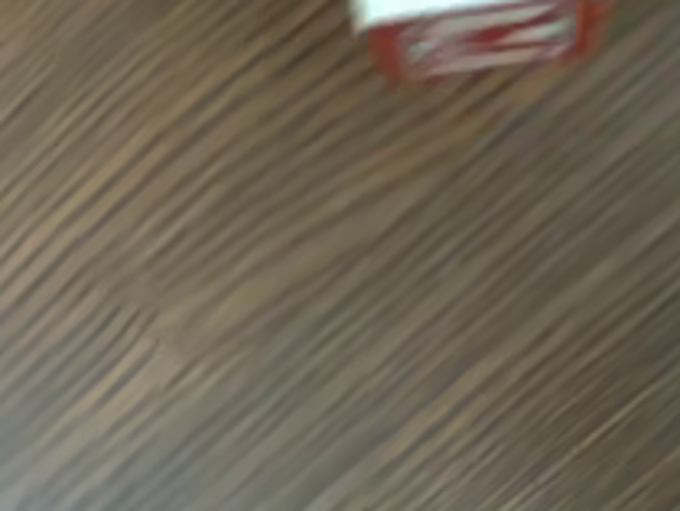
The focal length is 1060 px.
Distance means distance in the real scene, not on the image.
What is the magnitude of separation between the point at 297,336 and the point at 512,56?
52mm

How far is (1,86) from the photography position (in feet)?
0.56

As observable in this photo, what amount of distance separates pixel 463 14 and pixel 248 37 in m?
0.04

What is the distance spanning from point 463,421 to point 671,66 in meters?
0.06

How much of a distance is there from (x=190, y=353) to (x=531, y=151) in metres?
0.06

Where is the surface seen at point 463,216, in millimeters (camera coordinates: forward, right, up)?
(157, 18, 6)

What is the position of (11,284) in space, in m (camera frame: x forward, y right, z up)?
(0.168, -0.052, -0.005)

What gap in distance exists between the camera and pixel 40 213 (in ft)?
0.55

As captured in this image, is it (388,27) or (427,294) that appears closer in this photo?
(388,27)

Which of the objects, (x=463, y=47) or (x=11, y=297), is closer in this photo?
(x=463, y=47)

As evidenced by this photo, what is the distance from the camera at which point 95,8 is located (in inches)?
6.67

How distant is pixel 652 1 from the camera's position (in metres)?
0.15

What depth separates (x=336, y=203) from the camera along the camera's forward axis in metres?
0.16

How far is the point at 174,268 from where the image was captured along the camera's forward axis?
164mm

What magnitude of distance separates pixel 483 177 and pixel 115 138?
0.06 m

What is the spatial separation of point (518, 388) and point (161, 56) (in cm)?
7.5

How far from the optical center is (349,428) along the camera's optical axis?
158mm

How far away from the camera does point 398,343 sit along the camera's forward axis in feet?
0.52

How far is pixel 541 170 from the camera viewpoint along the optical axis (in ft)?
0.51

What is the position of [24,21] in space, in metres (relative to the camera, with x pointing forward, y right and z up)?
(0.171, -0.050, 0.037)
